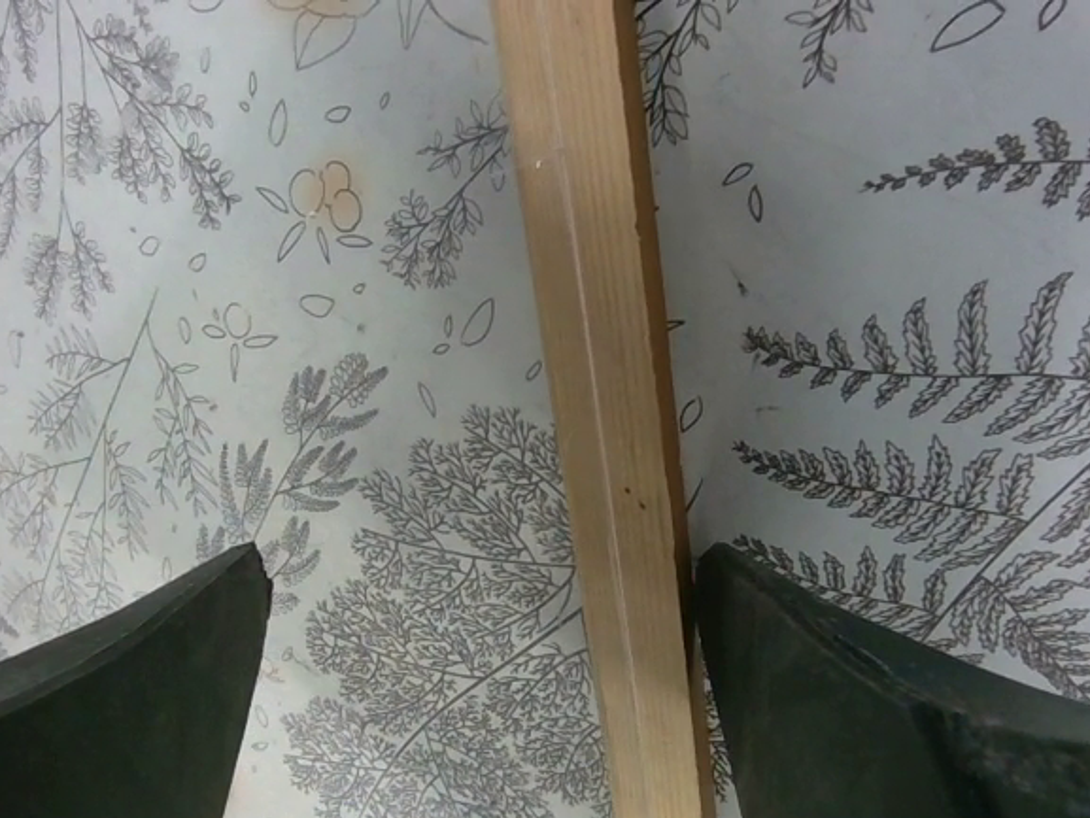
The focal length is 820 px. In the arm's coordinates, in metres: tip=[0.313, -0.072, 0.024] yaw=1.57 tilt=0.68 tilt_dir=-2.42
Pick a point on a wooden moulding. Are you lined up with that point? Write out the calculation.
Wooden moulding: at (567, 38)
Going straight down, the gripper lands at: (529, 518)
Error right in the image ≈ 0.010 m
Error up in the image ≈ 0.086 m
Image right, in the arm's axes = (cos(yaw), sin(yaw)) = (cos(1.57), sin(1.57)) = (0.001, 1.000)
Image up, in the arm's axes = (-sin(yaw), cos(yaw)) = (-1.000, 0.001)
Move = error right × image right + error up × image up = 0.010 × (0.001, 1.000) + 0.086 × (-1.000, 0.001) = (-0.086, 0.010) m
Target = tip + move = (0.313, -0.072) + (-0.086, 0.010) = (0.227, -0.062) m
Length of the move = √((-0.086)² + 0.010²) = 0.087 m
Lined up (within 0.02 m)? 0.087 ≥ 0.02, so no
